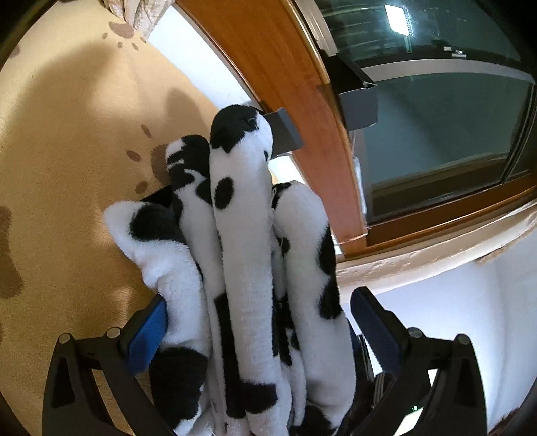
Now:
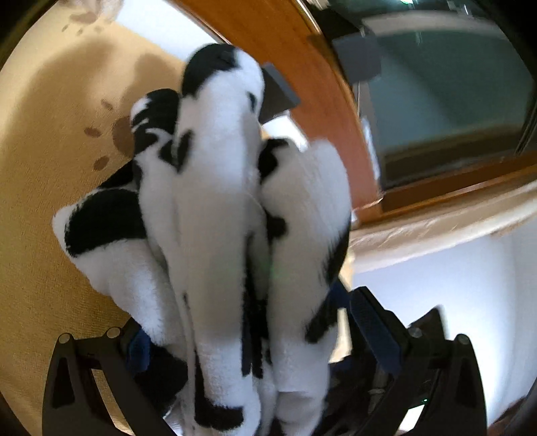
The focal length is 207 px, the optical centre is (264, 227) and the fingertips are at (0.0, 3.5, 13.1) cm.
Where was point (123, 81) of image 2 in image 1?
[157, 108]
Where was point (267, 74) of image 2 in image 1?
[279, 118]
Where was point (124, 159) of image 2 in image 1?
[160, 186]
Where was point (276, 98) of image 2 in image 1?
[284, 139]
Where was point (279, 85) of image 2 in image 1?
[287, 129]
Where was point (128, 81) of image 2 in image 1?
[162, 109]
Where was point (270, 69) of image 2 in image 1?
[282, 113]
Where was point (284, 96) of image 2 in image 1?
[291, 138]
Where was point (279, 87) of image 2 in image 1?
[287, 130]
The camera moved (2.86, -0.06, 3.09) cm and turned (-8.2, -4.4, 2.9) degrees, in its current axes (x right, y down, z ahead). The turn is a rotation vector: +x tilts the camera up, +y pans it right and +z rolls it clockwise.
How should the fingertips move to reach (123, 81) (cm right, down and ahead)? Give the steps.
In image 1: (157, 108)
Lens distortion: too large to triangulate
Depth: about 11.7 cm
Right of the camera: about -12.8 cm
Down from the camera: about -13.2 cm
Offset = (right, down, depth) - fingertips = (-12.8, -13.2, 11.7) - (0.0, 3.5, 13.1) = (-12.8, -16.7, -1.4) cm
Between the fingers? no
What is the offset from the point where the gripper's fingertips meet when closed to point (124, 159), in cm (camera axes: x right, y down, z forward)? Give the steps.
In image 1: (160, 186)
Lens distortion: too large to triangulate
Depth: about 12.0 cm
Right of the camera: about -10.3 cm
Down from the camera: about -5.0 cm
Offset = (right, down, depth) - fingertips = (-10.3, -5.0, 12.0) - (0.0, 3.5, 13.1) = (-10.3, -8.5, -1.1) cm
Between the fingers? no
